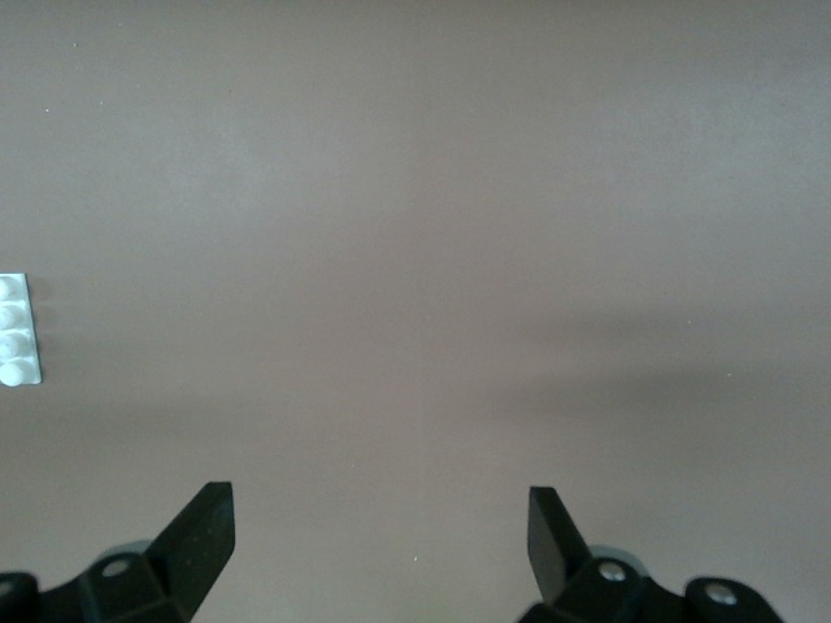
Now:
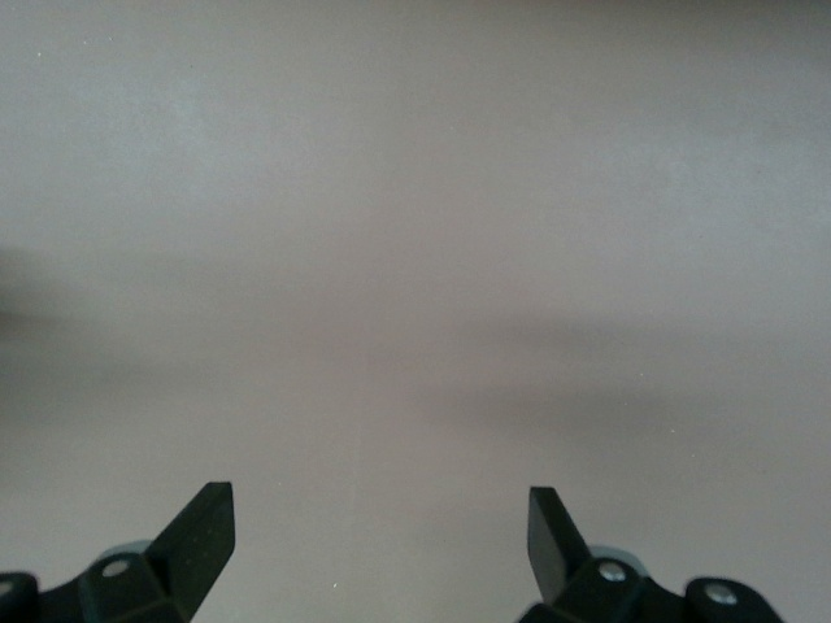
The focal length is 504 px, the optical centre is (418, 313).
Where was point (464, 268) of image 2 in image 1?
[500, 239]
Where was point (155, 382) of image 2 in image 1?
[230, 382]
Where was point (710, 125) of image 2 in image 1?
[726, 66]
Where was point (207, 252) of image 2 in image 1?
[262, 257]
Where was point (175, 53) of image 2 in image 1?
[215, 81]
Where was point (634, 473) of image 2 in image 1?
[695, 420]
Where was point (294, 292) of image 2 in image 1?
[345, 283]
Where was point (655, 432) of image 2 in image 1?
[711, 377]
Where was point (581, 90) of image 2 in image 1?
[591, 54]
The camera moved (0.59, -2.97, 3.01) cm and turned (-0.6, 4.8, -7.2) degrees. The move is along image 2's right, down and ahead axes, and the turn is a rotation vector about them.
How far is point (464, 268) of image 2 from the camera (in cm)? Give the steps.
Match in image 1: (500, 239)
Lens distortion: small
With the camera's turn undone = (500, 239) rotated by (0.6, -4.8, 7.2) degrees = (466, 243)
Disparity in y = 243 - 268 = -25 px
Pixels from centre = 243 - 313 = -70 px
Depth = (focal length * move down - pixels from centre * move ahead) / disparity = (504 * (-2.97) - (-70) * 3.01) / (-25) = (-1496.88 - (-210.7)) / (-25) = -1286.18 / (-25) = 51.4 cm
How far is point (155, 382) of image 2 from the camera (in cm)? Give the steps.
Match in image 1: (230, 382)
Lens distortion: small
With the camera's turn undone = (230, 382) rotated by (0.6, -4.8, 7.2) degrees = (173, 351)
Disparity in y = 351 - 382 = -31 px
Pixels from centre = 351 - 313 = 38 px
Depth = (focal length * move down - pixels from centre * move ahead) / disparity = (504 * (-2.97) - 38 * 3.01) / (-31) = (-1496.88 - 114.38) / (-31) = -1611.26 / (-31) = 52.0 cm
